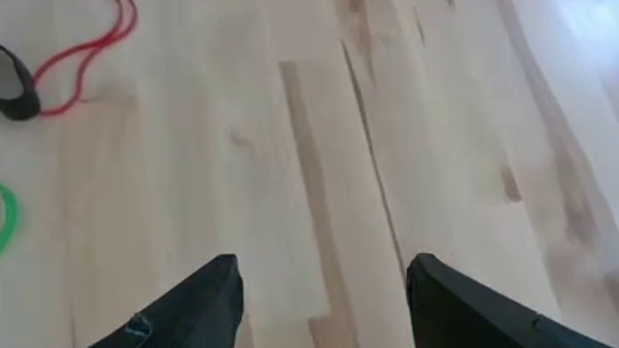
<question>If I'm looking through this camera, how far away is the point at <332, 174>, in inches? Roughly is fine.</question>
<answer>Around 11 inches.</answer>
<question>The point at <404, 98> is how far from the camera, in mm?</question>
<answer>Around 309 millimetres.</answer>
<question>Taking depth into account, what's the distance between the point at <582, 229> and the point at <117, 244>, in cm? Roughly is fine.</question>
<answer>They're about 27 centimetres apart.</answer>
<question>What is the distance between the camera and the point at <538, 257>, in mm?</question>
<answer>Estimated at 287 millimetres.</answer>
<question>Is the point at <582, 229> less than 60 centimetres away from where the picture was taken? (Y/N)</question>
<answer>Y</answer>
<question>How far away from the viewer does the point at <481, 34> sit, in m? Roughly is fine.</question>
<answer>Roughly 0.34 metres from the viewpoint.</answer>
